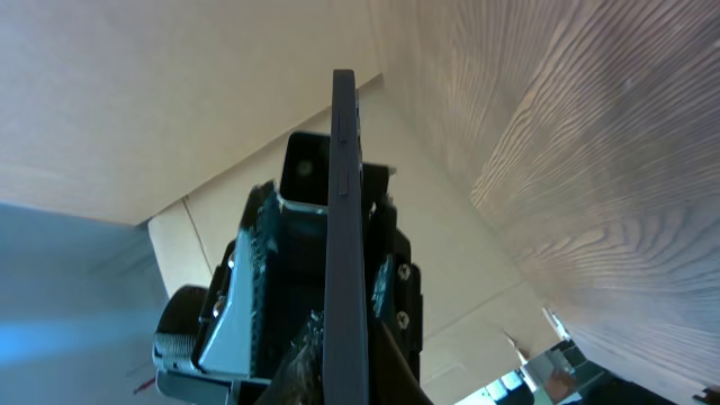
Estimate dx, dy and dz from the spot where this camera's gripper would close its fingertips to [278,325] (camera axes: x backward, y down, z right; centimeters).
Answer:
(-7.0, 2.2, -3.5)

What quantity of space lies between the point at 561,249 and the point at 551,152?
206 mm

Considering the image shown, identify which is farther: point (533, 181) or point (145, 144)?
point (145, 144)

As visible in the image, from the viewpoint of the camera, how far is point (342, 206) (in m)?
0.091

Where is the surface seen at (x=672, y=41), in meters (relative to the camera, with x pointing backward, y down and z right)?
(-0.212, -0.094, 0.185)

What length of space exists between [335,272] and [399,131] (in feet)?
3.038

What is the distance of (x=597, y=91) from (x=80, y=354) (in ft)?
12.448

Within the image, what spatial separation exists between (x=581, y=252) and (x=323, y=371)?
0.526 metres

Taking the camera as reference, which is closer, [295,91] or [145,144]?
[145,144]

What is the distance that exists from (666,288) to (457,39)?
35.4 centimetres

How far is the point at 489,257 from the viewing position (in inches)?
33.98

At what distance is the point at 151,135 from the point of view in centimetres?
70.1

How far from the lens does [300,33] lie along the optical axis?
0.673 m

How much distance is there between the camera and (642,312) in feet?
1.428

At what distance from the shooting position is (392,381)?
60 mm

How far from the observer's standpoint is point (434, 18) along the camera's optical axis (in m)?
0.471

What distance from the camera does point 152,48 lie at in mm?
546

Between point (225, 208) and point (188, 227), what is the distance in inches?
5.14

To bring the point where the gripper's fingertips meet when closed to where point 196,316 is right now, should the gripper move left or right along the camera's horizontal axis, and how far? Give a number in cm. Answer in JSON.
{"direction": "left", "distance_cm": 9.8}

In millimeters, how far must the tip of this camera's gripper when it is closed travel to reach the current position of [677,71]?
258

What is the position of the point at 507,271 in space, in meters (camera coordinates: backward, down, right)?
(-0.849, 0.165, 0.353)

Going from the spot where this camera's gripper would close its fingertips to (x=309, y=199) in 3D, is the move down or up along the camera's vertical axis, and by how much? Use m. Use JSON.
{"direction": "up", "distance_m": 0.035}

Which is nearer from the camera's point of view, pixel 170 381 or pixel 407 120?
pixel 170 381

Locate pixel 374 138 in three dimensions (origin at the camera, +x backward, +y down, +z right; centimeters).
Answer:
(-98.2, -16.6, 4.7)

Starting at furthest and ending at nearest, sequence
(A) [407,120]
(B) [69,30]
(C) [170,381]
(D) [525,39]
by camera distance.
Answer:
(A) [407,120], (B) [69,30], (D) [525,39], (C) [170,381]

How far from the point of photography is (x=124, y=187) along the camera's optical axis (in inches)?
31.33

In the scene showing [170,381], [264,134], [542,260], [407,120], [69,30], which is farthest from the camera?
[407,120]
